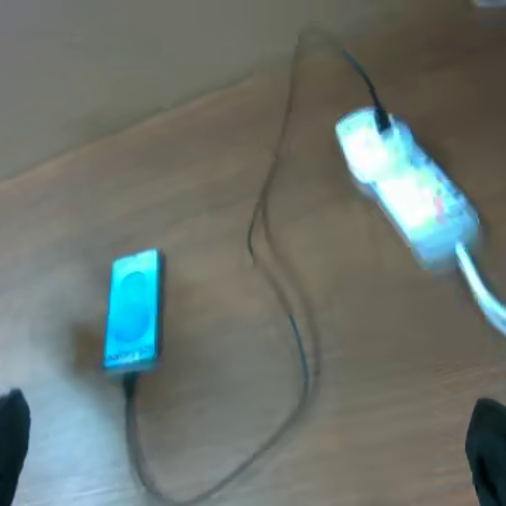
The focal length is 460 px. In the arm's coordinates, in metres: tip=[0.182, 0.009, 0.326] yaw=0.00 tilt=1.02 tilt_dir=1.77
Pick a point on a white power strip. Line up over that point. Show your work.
White power strip: at (408, 190)
Spot straight below the gripper: (376, 505)
Error right in the picture: about 0.072 m
Error up in the picture: about 0.288 m
Picture right, in the arm's axes = (cos(yaw), sin(yaw)) = (cos(0.00), sin(0.00)) = (1.000, 0.000)
Picture up, in the arm's axes = (-sin(yaw), cos(yaw)) = (0.000, 1.000)
Move = error right * picture right + error up * picture up = 0.072 * (1.000, 0.000) + 0.288 * (0.000, 1.000) = (0.072, 0.288) m
Target = tip + move = (0.182, 0.009) + (0.072, 0.288) = (0.254, 0.297) m
Distance to move = sqrt(0.072^2 + 0.288^2) = 0.297 m
Lined up already (within 0.02 m)? 0.297 >= 0.02, so no
